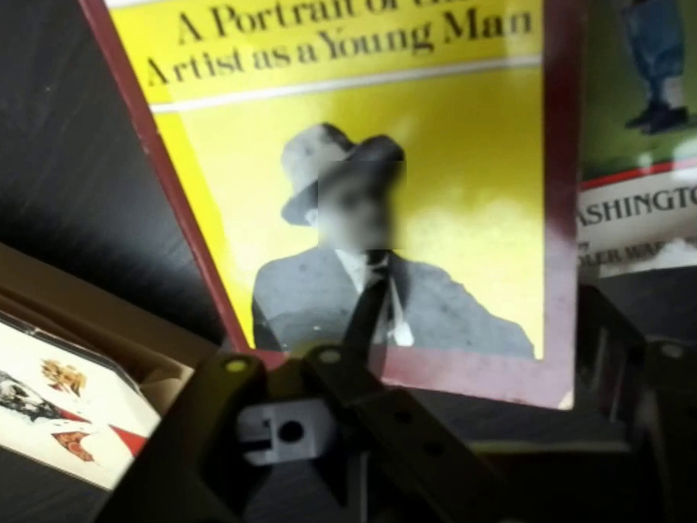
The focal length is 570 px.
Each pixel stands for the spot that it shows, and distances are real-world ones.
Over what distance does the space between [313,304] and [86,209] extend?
0.281 ft

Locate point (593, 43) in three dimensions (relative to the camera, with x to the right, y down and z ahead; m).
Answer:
(0.057, -0.050, 0.129)

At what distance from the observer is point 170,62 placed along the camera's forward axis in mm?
130

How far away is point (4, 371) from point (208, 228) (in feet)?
0.390

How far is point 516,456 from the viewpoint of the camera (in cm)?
9.3

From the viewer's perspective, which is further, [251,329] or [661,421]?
[251,329]

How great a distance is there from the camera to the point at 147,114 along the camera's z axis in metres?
0.139

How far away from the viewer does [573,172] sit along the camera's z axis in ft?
0.409

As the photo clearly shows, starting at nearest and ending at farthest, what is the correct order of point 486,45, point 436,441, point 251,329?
point 436,441 < point 486,45 < point 251,329

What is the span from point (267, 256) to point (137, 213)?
0.056 meters

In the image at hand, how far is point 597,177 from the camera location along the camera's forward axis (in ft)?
0.483

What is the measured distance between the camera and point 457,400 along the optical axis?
8.44 inches

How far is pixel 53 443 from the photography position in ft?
0.798

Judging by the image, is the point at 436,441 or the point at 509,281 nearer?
the point at 436,441

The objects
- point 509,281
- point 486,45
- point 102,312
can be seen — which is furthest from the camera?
point 102,312

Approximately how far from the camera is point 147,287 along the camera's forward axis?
20.7 cm

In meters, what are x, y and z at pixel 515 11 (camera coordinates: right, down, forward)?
(0.032, -0.049, 0.109)

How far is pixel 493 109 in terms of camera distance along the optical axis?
0.121 meters

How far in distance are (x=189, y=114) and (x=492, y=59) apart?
7.1 centimetres

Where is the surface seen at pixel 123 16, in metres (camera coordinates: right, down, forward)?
(-0.049, -0.053, 0.125)

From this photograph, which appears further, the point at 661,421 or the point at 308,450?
the point at 308,450

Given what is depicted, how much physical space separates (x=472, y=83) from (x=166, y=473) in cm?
9.4

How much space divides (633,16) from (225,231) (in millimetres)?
113
